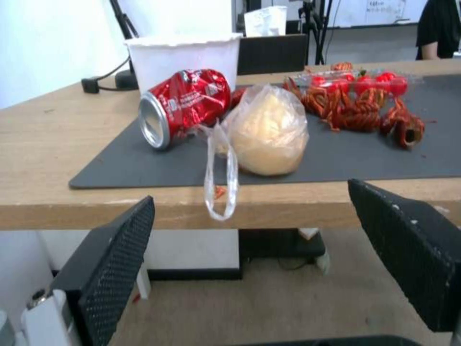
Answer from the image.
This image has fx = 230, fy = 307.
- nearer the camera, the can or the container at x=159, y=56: The can
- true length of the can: 0.14 m
